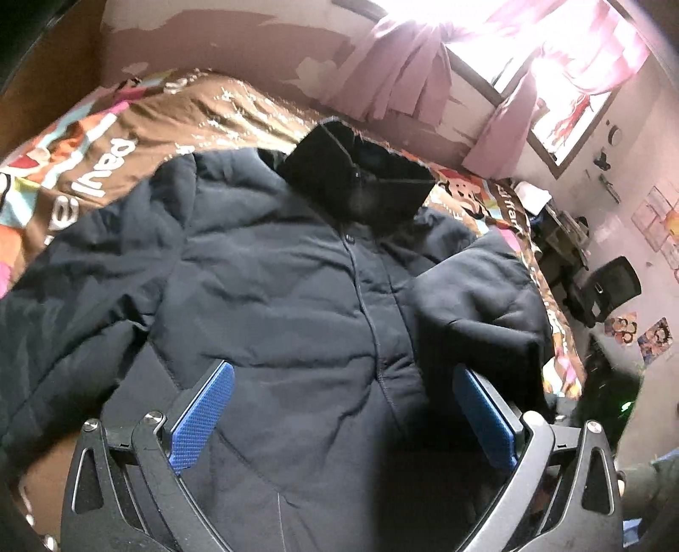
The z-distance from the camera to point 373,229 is 14.0 in.
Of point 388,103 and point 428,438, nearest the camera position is point 428,438.
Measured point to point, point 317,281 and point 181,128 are 17.2 in apart.
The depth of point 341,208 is 13.0 in.
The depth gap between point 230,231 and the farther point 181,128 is 6.1 in.
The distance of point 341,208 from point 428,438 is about 11.1 in.
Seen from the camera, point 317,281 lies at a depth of 9.3 in.
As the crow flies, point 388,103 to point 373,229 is 28.2 in.
